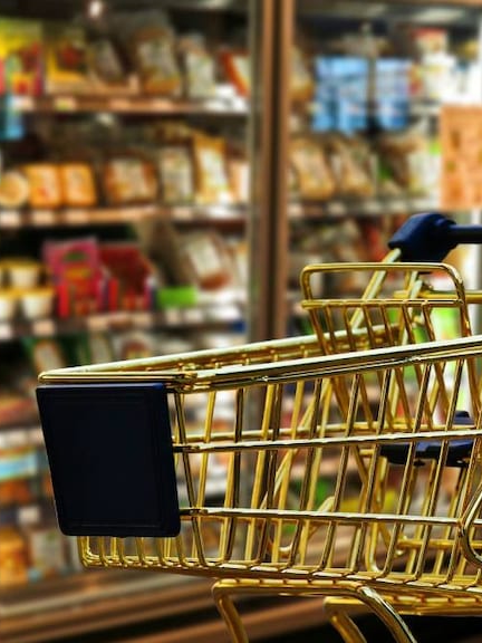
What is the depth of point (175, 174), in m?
3.31
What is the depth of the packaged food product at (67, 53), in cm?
309.4
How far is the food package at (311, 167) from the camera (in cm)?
352.3
